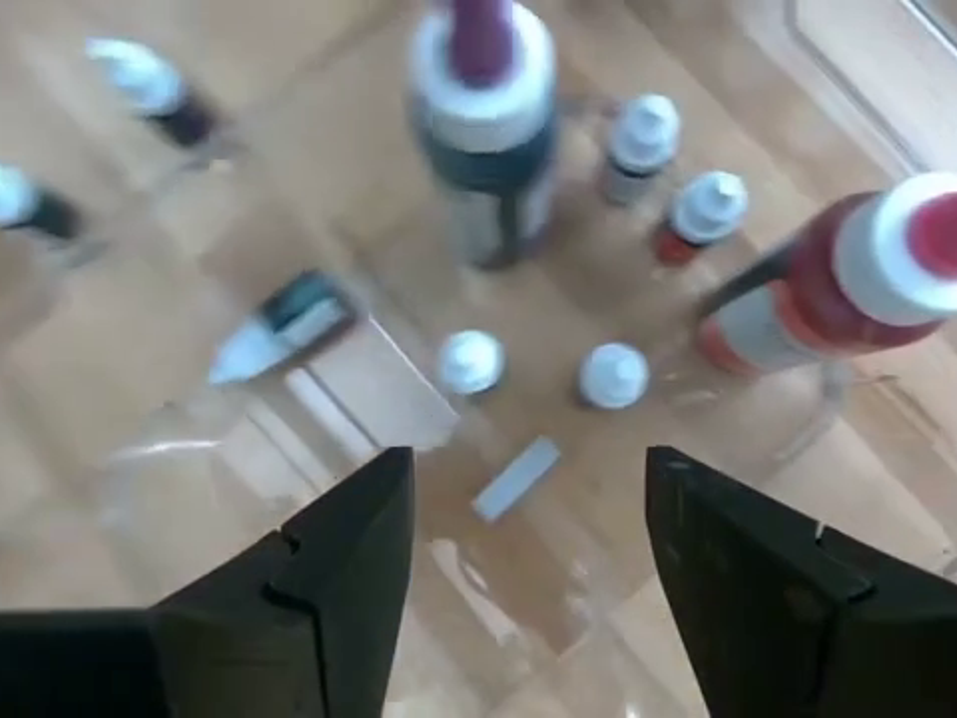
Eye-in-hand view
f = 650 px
- Cropping steadily from the left border, which object starts losing pixels first: the large red bottle at (900, 258) or the ribbed white cap at (710, 202)?
A. the large red bottle
B. the ribbed white cap
- B. the ribbed white cap
- A bar sliding in from the right side of the image would reach which one last, the ribbed white cap at (710, 202) or the large red bottle at (900, 258)?
A. the ribbed white cap
B. the large red bottle
- A. the ribbed white cap
- To stretch a string straight from the camera to one object, which needs the longer string, the large red bottle at (900, 258) or the ribbed white cap at (710, 202)?
A. the ribbed white cap
B. the large red bottle
- A. the ribbed white cap
- If this photo were converted to a disparity image with closer points shown lighter, which would be lighter, the ribbed white cap at (710, 202) or the large red bottle at (900, 258)?
A. the large red bottle
B. the ribbed white cap
- A. the large red bottle
